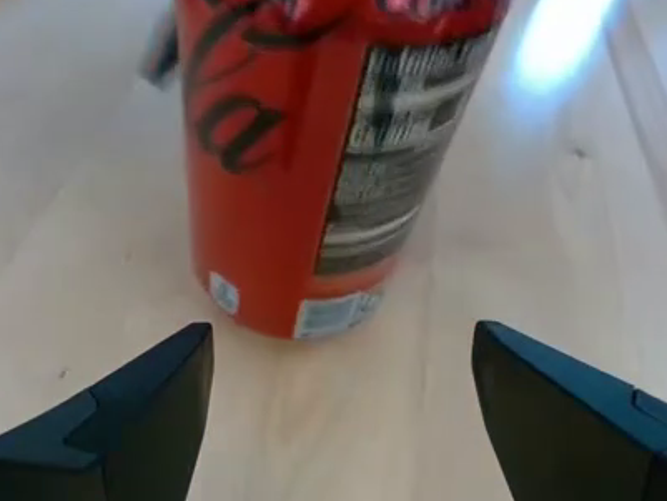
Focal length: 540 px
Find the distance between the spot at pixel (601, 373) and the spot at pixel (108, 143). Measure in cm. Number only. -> 19.6
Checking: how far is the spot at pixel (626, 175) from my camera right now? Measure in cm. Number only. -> 24.7
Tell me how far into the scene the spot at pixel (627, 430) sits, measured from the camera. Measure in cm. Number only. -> 6.6
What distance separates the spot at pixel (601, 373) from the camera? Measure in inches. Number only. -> 3.3
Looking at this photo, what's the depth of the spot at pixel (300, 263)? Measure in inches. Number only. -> 5.2
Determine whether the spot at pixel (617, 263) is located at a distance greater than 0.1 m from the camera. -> Yep.
